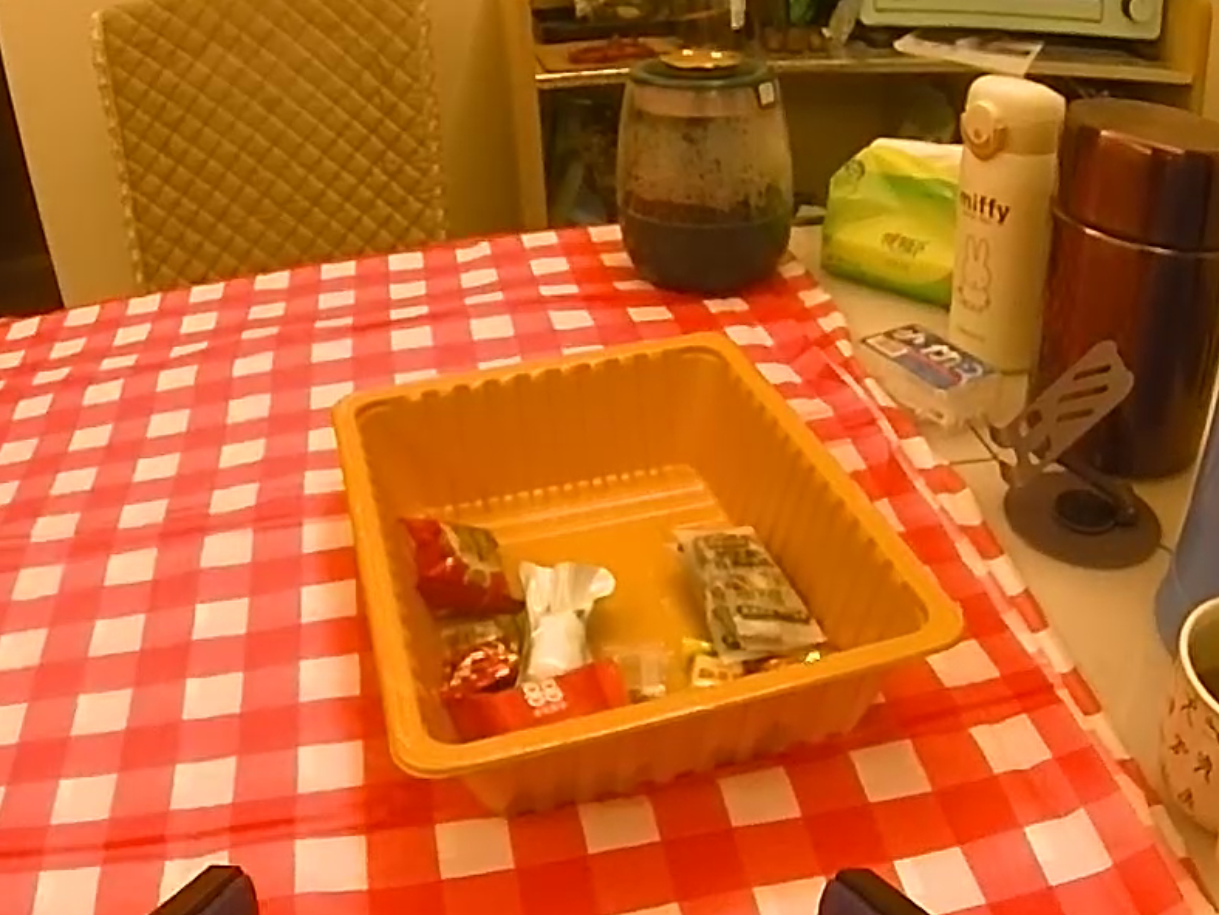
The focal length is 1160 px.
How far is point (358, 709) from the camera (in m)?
0.49
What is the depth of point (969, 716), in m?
0.46
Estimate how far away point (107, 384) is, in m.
0.76
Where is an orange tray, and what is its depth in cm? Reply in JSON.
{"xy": [588, 457], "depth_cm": 61.0}
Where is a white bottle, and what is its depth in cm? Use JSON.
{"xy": [1009, 115], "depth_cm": 59.1}
